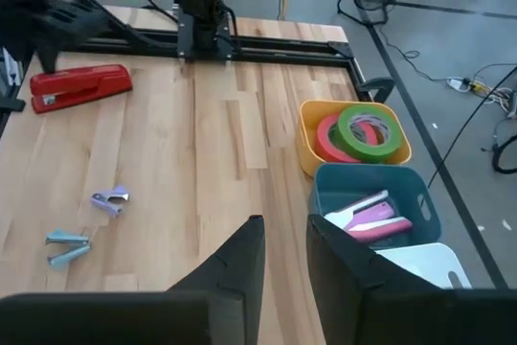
In this frame rotated by 180 degrees, is the red stapler at (68,87) to the left or right of the green tape roll at (370,153)? -> right
If the image were rotated 180 degrees, which side of the green tape roll at (370,153) would the purple staple remover at (118,195) be on, left or right? -> right
To get the purple staple remover at (118,195) out of the picture by the shortest sideways route, do I slide it left or right? -> left
